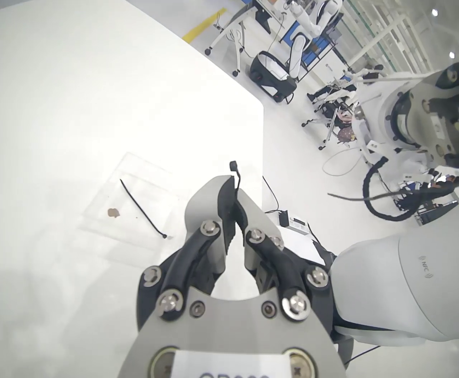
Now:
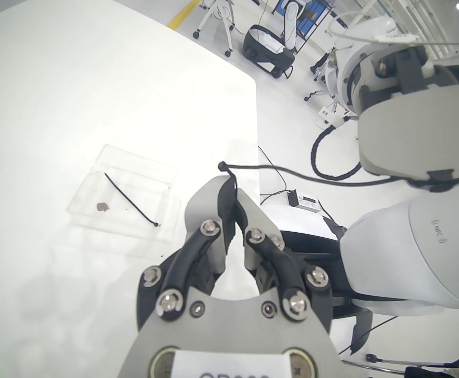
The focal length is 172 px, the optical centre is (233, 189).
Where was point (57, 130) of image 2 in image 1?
[77, 130]
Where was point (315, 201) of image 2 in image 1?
[305, 224]
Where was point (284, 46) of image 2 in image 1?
[288, 74]
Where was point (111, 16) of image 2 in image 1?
[138, 26]
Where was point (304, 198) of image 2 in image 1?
[295, 219]
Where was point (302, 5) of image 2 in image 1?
[309, 40]
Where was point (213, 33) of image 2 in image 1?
[223, 52]
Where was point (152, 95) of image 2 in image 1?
[171, 107]
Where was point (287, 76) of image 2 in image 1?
[287, 102]
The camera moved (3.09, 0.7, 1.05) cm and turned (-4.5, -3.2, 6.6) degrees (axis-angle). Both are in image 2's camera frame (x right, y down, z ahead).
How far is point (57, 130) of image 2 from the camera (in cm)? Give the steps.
Match in image 1: (77, 130)
Lens distortion: too large to triangulate
Estimated depth ≈ 22.3 cm
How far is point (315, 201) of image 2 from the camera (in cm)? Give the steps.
Match in image 1: (305, 224)
Lens distortion: small
Without the rotation = (305, 224) rotated by (4.5, 3.2, -6.6) degrees = (319, 202)
Parallax in x = 319 − 315 = 4 px, too small to triangulate
Estimated depth ≈ 135.0 cm
